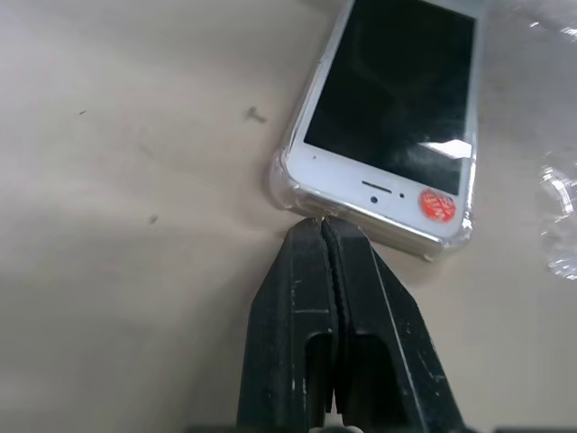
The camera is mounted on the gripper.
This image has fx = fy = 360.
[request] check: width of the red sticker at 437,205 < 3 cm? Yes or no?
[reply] yes
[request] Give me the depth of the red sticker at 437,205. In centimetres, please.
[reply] 11 cm, roughly.
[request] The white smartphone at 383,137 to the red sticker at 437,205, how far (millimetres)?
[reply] Roughly 27 mm in a straight line.
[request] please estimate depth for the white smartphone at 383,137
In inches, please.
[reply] It's 4 in away.
